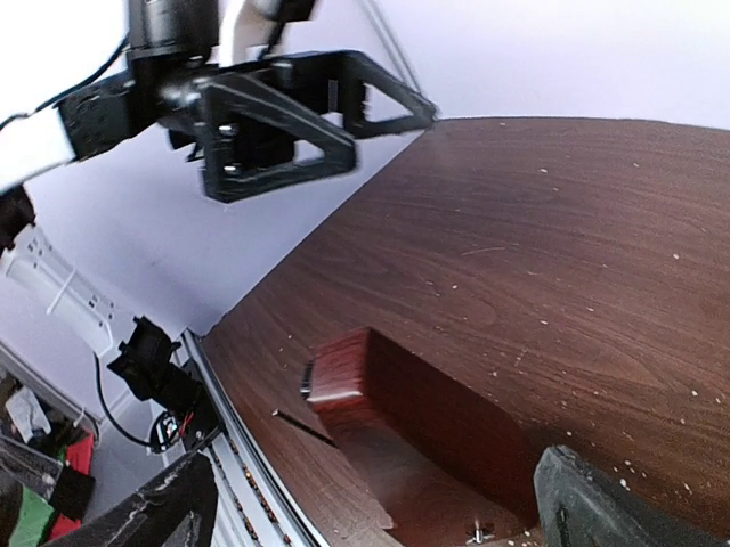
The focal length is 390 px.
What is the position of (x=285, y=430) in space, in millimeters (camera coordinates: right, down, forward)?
(-95, 179, 402)

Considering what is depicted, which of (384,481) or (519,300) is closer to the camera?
(384,481)

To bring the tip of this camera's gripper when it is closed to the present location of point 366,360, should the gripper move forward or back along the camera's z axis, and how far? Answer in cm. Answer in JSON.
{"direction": "forward", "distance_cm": 5.8}

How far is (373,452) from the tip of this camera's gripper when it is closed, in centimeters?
7.0

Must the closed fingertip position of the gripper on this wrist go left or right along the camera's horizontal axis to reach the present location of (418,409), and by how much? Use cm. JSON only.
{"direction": "right", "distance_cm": 1.9}

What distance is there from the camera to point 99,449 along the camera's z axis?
54.0 cm

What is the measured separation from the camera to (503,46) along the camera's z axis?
1.954 ft

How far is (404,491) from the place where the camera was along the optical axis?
177mm

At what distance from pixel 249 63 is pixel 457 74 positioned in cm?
65.4

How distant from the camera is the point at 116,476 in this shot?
46.4cm

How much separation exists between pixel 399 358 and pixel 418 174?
22.20 inches

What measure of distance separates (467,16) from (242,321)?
0.684 metres

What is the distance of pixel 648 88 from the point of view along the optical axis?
0.439 m

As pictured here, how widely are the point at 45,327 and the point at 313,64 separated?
0.679 m

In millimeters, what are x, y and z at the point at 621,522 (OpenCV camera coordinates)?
(48, 48, 52)

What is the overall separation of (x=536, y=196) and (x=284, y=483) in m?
0.462

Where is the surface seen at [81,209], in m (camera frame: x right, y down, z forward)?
(-0.501, -0.107, 0.537)

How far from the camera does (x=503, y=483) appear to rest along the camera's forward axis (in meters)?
0.189

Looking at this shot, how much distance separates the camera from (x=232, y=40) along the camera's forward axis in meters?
0.186

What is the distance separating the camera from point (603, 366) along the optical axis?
0.280 meters

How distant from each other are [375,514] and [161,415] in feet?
1.354

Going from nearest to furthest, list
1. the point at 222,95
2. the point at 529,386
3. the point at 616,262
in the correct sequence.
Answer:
1. the point at 222,95
2. the point at 529,386
3. the point at 616,262

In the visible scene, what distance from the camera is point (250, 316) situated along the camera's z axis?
2.021 feet

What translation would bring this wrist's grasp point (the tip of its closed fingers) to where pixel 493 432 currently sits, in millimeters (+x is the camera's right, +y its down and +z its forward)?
(70, 40, 114)

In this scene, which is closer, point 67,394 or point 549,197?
point 549,197

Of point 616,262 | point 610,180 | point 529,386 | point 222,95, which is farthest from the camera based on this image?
point 610,180

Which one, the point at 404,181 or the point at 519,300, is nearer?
the point at 519,300
